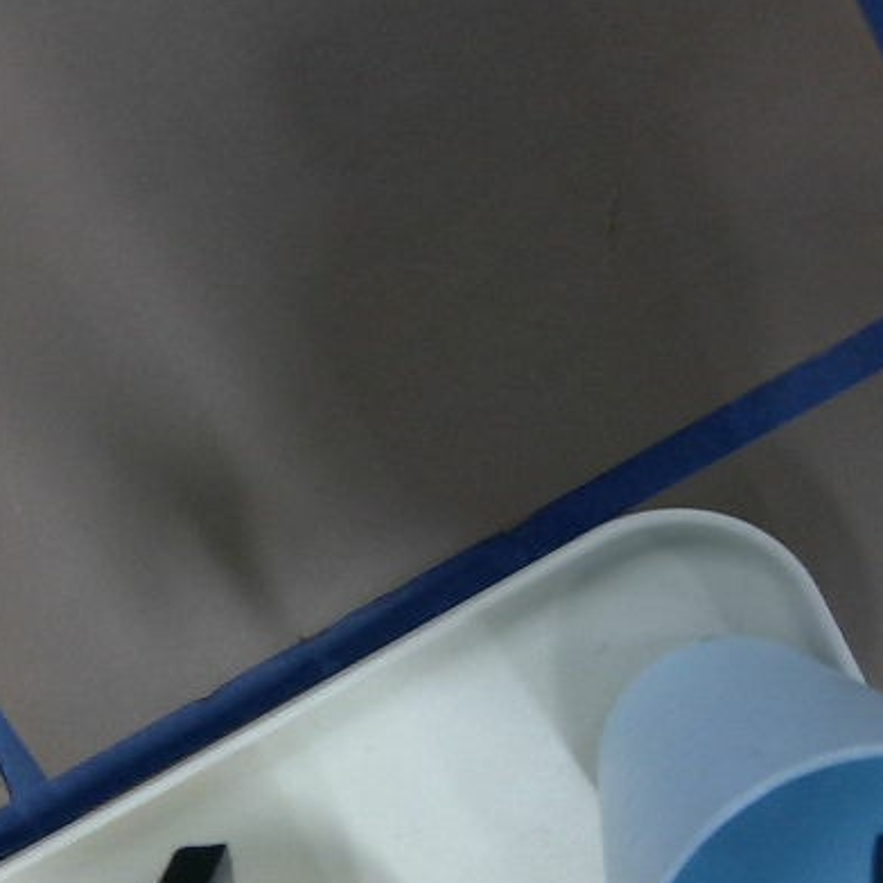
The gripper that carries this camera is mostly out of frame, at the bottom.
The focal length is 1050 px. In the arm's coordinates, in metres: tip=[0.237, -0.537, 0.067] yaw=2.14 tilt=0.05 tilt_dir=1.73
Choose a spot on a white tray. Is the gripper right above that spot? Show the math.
White tray: at (482, 712)
Where the gripper would land: (507, 703)
Error right in the picture ~ -0.006 m
Error up in the picture ~ -0.002 m
Picture right, in the arm's axes = (cos(yaw), sin(yaw)) = (cos(2.14), sin(2.14)) = (-0.539, 0.842)
Picture up, in the arm's axes = (-sin(yaw), cos(yaw)) = (-0.842, -0.539)
Move = error right * picture right + error up * picture up = -0.006 * (-0.539, 0.842) + (-0.002) * (-0.842, -0.539) = (0.005, -0.004) m
New position = tip + move = (0.237, -0.537) + (0.005, -0.004) = (0.242, -0.541) m
Length of the move = sqrt(0.005**2 + (-0.004)**2) = 0.006 m
Lined up (within 0.02 m)? 0.006 < 0.02, so yes
